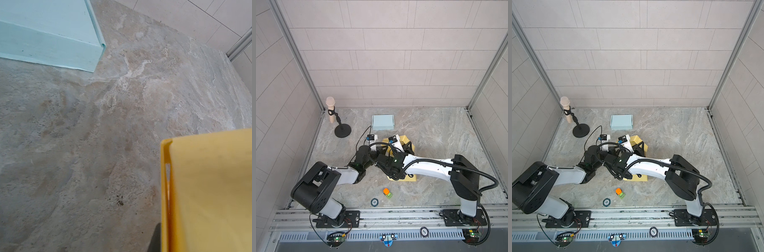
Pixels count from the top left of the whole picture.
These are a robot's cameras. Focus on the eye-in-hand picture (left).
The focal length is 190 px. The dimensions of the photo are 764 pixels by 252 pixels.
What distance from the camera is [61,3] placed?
0.26 meters

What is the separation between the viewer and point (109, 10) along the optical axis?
1.306ft

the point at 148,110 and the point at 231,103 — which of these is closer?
the point at 148,110

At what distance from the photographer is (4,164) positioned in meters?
0.19

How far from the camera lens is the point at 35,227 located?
172 mm

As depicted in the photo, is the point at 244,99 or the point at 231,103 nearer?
the point at 231,103

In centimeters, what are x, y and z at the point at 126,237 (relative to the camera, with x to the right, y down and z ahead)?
(0.3, 10.1, 19.4)

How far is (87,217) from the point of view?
0.19 metres

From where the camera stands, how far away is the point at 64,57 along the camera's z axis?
0.841 ft

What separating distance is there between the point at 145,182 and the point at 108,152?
55 mm

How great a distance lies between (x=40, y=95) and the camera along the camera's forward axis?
23.4cm

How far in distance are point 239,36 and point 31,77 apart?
0.73 meters

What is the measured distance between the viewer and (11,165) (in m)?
0.19

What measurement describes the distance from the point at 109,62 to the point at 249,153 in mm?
286

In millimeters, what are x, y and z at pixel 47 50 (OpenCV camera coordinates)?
(-83, -80, 243)

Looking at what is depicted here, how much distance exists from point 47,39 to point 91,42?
4.6cm

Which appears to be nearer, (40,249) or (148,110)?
(40,249)
